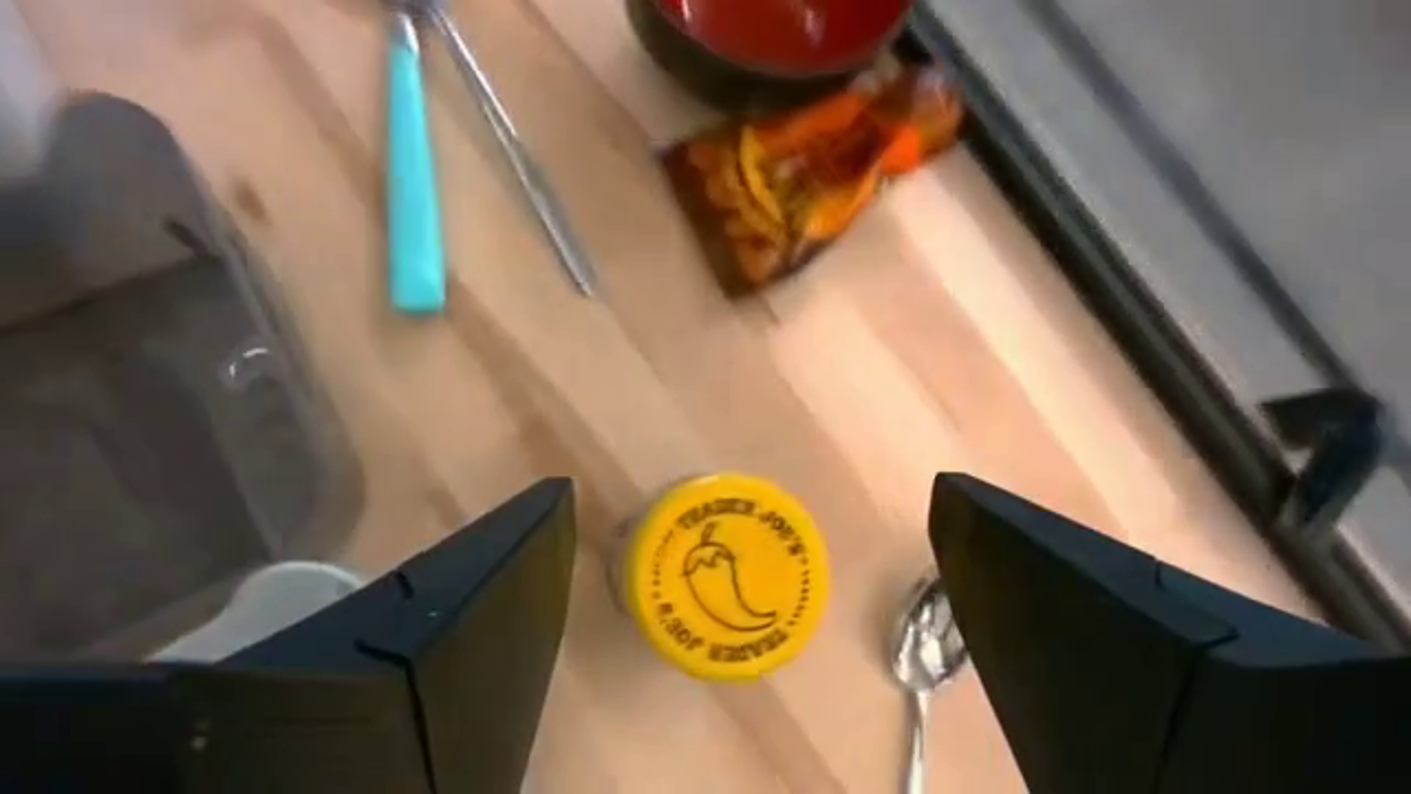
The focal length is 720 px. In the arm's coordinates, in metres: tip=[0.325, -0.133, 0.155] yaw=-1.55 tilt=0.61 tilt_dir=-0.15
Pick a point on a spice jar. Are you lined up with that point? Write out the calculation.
Spice jar: pixel (724, 572)
Going straight down, the gripper lands at: (716, 532)
Error right in the picture ~ 0.002 m
Error up in the picture ~ -0.009 m
Picture right, in the arm's axes = (cos(yaw), sin(yaw)) = (cos(-1.55), sin(-1.55)) = (0.021, -1.000)
Picture up, in the arm's axes = (-sin(yaw), cos(yaw)) = (1.000, 0.021)
Move = error right * picture right + error up * picture up = 0.002 * (0.021, -1.000) + (-0.009) * (1.000, 0.021) = (-0.009, -0.002) m
New position = tip + move = (0.325, -0.133) + (-0.009, -0.002) = (0.316, -0.135) m
Distance to move = sqrt((-0.009)**2 + (-0.002)**2) = 0.009 m
Lined up (within 0.02 m)? 0.009 < 0.02, so yes
